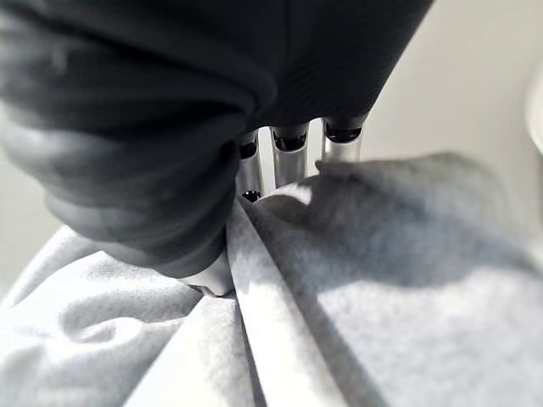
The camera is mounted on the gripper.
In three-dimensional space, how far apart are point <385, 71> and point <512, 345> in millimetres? 87 millimeters
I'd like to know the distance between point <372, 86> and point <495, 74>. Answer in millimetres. 480 millimeters
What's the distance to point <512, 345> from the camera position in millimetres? 75 millimeters
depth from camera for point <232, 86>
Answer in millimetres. 62 millimeters
